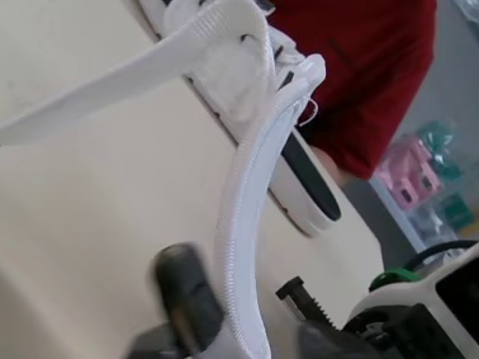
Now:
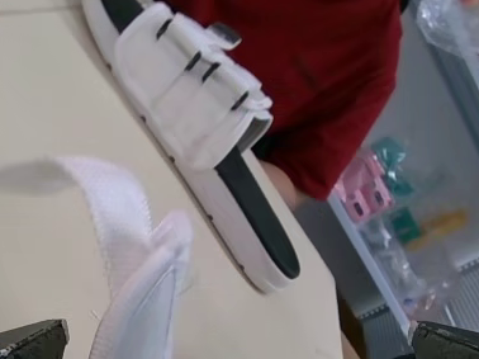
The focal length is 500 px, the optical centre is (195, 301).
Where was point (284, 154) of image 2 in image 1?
[326, 136]
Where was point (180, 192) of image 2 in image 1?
[226, 142]
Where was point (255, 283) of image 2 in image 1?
[299, 225]
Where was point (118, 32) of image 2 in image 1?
[166, 4]
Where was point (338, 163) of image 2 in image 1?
[380, 140]
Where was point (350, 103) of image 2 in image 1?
[388, 80]
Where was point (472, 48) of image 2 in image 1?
out of view
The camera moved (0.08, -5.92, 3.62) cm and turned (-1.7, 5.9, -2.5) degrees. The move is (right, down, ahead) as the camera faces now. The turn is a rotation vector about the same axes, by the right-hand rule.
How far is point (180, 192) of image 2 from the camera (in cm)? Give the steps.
In image 1: (226, 142)
Lens distortion: small
With the camera's turn undone = (226, 142) rotated by (1.7, -5.9, 2.5) degrees = (182, 126)
Parallax in y = 126 − 192 = -66 px
Pixels from centre = 126 − 301 = -175 px
Depth = (focal length × move down − pixels from centre × move ahead) ÷ parallax = (500 × (-5.92) − (-175) × 3.62) ÷ (-66) = (-2960 − (-633.5)) ÷ (-66) = -2326.5 ÷ (-66) = 35.2 cm
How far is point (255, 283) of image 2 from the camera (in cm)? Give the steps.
In image 1: (299, 225)
Lens distortion: small
With the camera's turn undone = (299, 225) rotated by (1.7, -5.9, 2.5) degrees = (250, 215)
Parallax in y = 215 − 283 = -68 px
Pixels from centre = 215 − 301 = -86 px
Depth = (focal length × move down − pixels from centre × move ahead) ÷ parallax = (500 × (-5.92) − (-86) × 3.62) ÷ (-68) = (-2960 − (-311.32)) ÷ (-68) = -2648.68 ÷ (-68) = 39.0 cm
